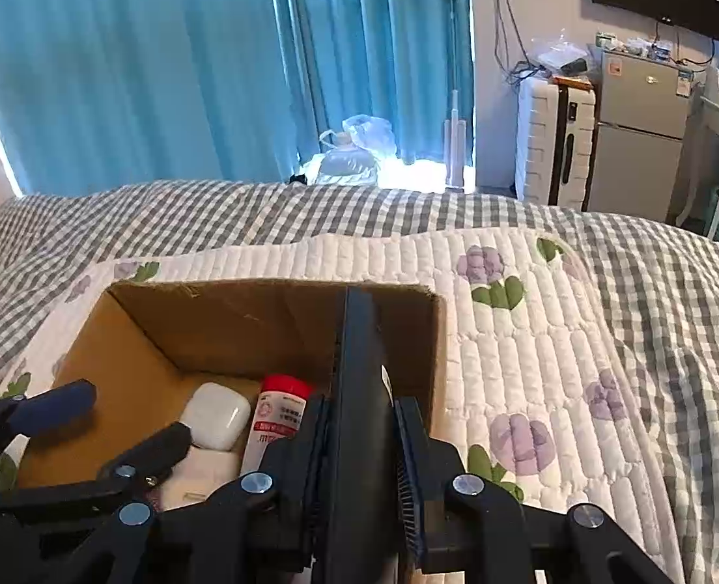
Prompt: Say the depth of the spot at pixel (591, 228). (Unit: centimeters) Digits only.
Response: 37.4

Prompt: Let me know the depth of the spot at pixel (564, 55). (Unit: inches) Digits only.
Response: 47.4

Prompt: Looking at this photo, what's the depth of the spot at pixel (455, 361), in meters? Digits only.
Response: 0.287

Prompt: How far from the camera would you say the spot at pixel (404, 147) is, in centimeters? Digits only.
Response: 204.9

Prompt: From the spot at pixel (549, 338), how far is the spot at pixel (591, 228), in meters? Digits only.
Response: 0.174

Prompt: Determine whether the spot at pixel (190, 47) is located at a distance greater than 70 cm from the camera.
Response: yes

